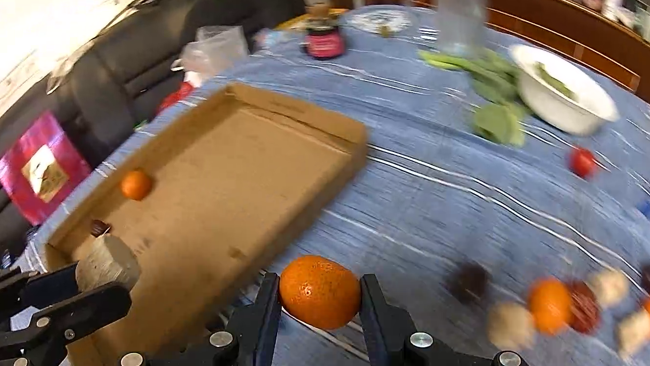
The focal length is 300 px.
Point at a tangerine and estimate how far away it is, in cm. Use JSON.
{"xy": [320, 292], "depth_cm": 10.3}
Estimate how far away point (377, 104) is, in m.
0.32
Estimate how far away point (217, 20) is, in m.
0.99
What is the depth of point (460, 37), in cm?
33.7
